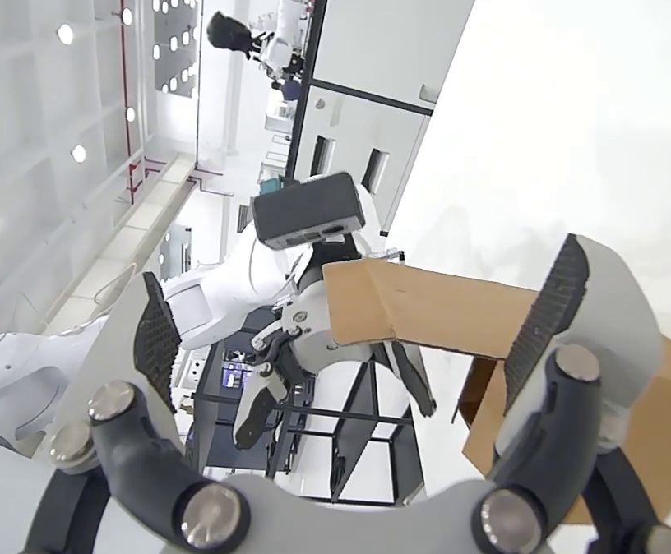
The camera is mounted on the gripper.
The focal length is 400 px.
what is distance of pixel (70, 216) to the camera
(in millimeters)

5499mm

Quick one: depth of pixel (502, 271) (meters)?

0.355m

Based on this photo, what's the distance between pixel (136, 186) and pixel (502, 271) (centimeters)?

700.2cm

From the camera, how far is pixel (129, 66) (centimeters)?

591.5cm

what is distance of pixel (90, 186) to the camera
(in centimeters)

573.2cm

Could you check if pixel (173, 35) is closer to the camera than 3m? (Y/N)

N

